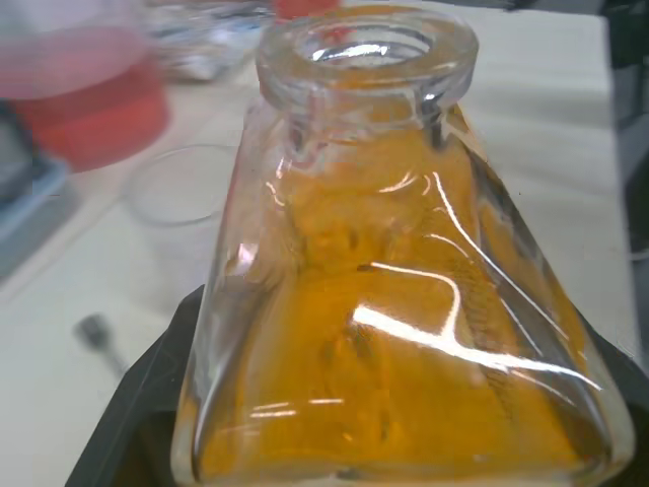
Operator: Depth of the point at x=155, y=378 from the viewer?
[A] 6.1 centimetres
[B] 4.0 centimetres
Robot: A
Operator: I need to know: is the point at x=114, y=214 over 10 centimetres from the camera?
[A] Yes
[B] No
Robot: A
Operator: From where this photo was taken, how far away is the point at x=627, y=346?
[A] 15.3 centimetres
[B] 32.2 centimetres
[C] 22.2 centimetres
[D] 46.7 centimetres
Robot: C
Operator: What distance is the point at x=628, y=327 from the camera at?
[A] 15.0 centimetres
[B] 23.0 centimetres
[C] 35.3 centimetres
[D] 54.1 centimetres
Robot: B
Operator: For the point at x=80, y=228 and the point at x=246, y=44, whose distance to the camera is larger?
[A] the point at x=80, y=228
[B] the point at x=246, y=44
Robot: B
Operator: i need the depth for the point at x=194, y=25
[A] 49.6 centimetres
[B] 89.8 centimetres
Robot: A
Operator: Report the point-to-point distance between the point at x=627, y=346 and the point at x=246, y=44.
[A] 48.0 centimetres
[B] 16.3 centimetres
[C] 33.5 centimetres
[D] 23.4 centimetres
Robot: A
